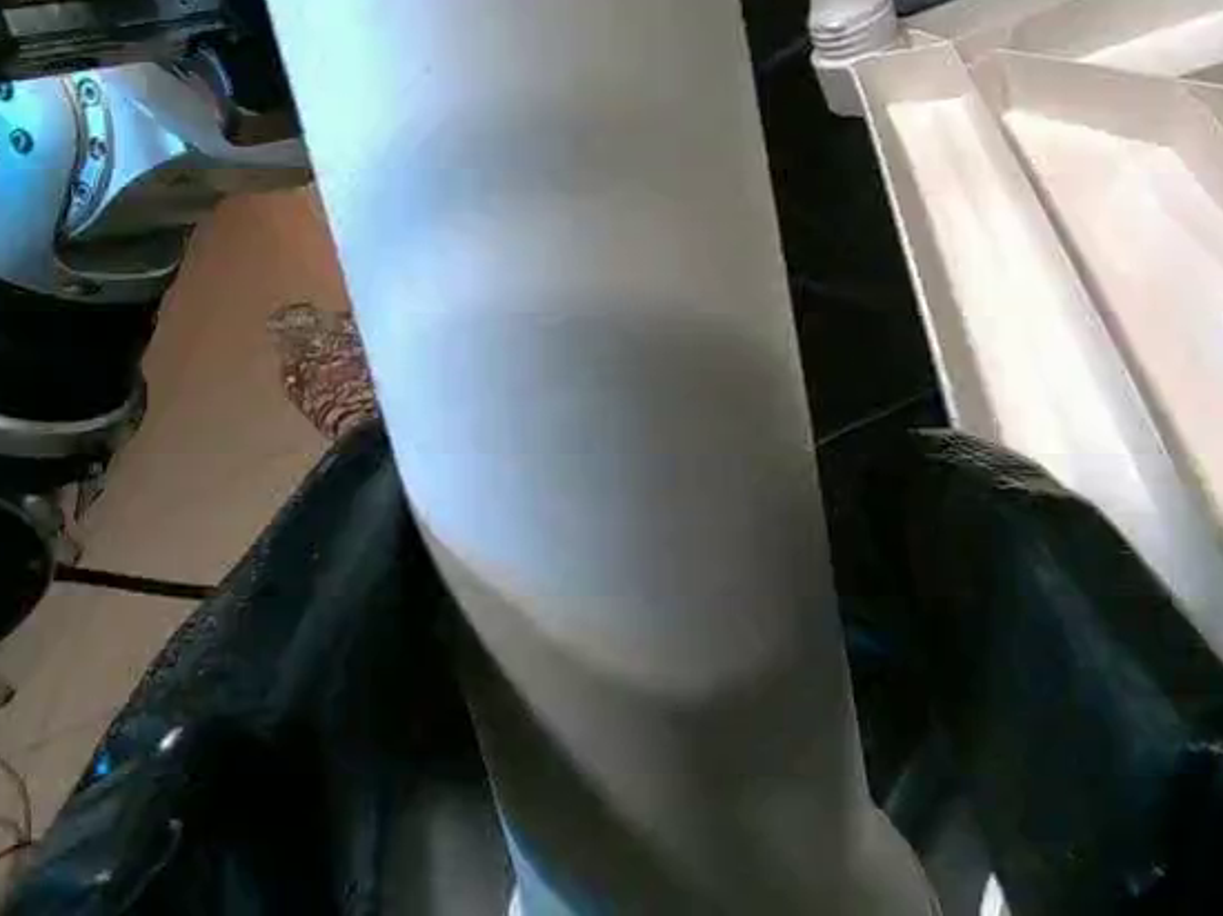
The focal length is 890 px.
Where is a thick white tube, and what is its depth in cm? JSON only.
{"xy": [508, 27], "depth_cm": 6.6}
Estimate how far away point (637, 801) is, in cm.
8.1
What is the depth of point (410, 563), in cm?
7.8
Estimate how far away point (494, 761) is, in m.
0.09
